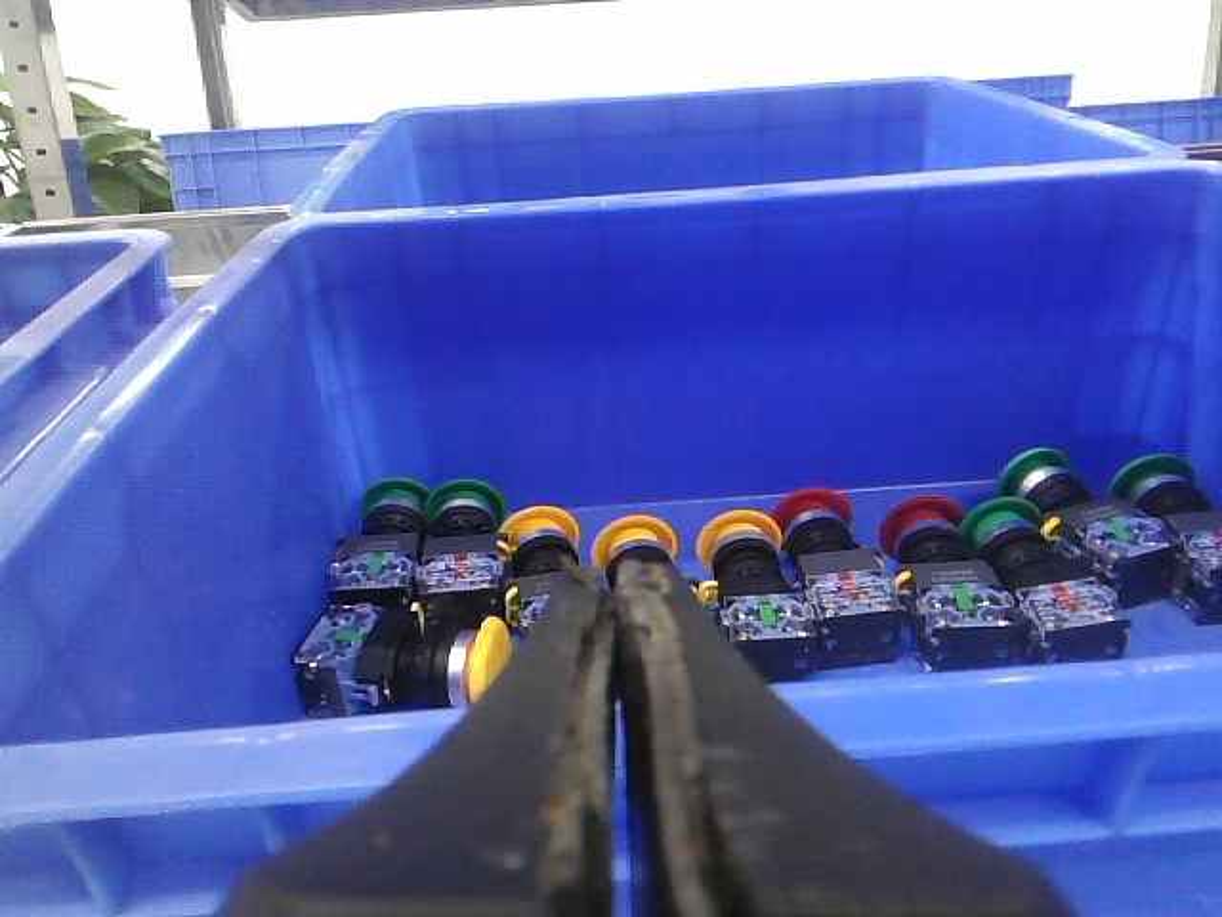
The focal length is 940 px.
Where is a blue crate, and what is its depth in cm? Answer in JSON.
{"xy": [434, 157], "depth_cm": 68.3}
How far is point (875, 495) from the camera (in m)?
0.48
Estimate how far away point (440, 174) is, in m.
0.69
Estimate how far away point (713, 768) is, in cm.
7.0
